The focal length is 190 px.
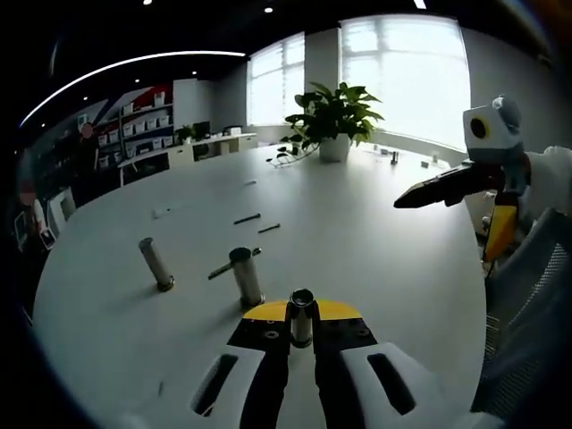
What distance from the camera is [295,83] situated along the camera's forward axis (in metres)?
2.776

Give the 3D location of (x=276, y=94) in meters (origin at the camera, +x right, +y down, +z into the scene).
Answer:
(-0.420, -2.449, 3.162)

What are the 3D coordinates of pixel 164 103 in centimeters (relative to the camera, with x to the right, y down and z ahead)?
(-359.4, -307.9, 341.6)

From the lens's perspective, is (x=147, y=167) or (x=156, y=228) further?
(x=147, y=167)

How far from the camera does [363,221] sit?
0.326 m

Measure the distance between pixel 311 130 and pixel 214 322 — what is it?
2.395 feet

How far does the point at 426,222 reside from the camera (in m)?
0.320

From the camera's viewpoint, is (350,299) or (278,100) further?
(278,100)

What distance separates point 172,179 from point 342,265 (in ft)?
2.248

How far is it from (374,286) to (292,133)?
11.133 ft

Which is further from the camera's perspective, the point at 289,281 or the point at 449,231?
the point at 449,231

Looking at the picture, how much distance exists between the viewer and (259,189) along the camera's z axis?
468mm

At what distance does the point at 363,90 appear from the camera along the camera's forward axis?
1.949 feet

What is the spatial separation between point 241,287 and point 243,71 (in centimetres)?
513.8

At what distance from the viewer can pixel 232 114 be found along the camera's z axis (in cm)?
427.6

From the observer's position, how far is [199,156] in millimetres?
3837

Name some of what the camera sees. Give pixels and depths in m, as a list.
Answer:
- bare metal pin [301,314]: 0.102 m

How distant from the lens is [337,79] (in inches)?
83.71
